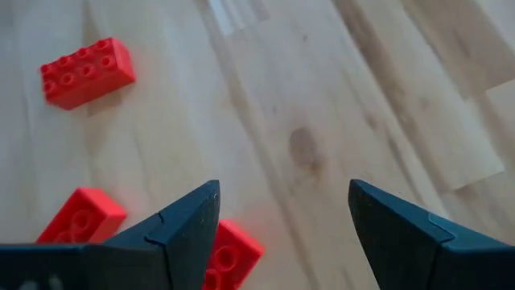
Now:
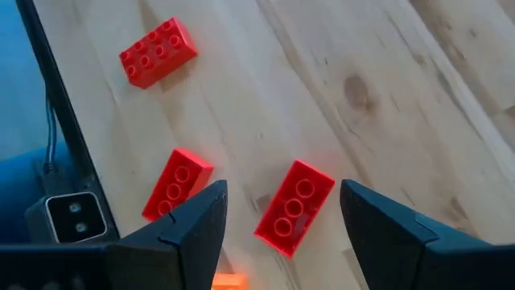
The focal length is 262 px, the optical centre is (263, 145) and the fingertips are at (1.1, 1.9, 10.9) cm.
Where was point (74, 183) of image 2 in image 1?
out of view
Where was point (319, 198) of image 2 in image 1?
[242, 271]
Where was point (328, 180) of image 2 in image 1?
[255, 250]
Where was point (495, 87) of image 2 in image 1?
[445, 163]
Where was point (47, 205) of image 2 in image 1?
out of view
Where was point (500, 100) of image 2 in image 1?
[450, 178]
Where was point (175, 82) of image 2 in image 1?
[104, 108]
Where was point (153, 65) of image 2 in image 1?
[76, 85]
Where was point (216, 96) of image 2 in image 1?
[146, 130]
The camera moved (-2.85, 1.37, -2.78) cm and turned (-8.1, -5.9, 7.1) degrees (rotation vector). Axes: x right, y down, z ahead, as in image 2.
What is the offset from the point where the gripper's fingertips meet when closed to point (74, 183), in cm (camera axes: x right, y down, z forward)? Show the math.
Same point in image 1: out of view, so can't triangulate
Estimated depth ≈ 24.2 cm
Right of the camera ≈ -17.7 cm
Down from the camera ≈ 3.5 cm
Offset = (right, down, depth) − fingertips = (-17.7, 3.5, 24.2) − (1.1, 1.9, 10.9) = (-18.8, 1.6, 13.3) cm
Is that point where the fingertips would close? no
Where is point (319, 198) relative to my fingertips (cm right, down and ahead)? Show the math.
Same point in image 1: (242, 271)
Lens distortion: small
Without the rotation = (242, 271) rotated by (8.1, 5.9, -7.1) degrees = (282, 228)
Disparity in x = 282 − 319 = -37 px
Pixels from centre = 282 − 263 = 19 px
Depth = (focal length × move right − pixels from centre × move ahead) / disparity = (262 × (-2.85) − 19 × (-2.78)) / (-37) = (-746.7 − (-52.82)) / (-37) = -693.88 / (-37) = 18.8 cm
Right of the camera = (x − centre x) × depth / focal length = (319 − 263) × 18.8 / 262 = 4.0 cm
Down from the camera = (y − centre y) × depth / focal length = (198 − 145) × 18.8 / 262 = 3.8 cm
Offset = (right, down, depth) − fingertips = (4.0, 3.8, 18.8) − (1.1, 1.9, 10.9) = (2.9, 1.9, 7.9) cm
Is that point where the fingertips would close? no
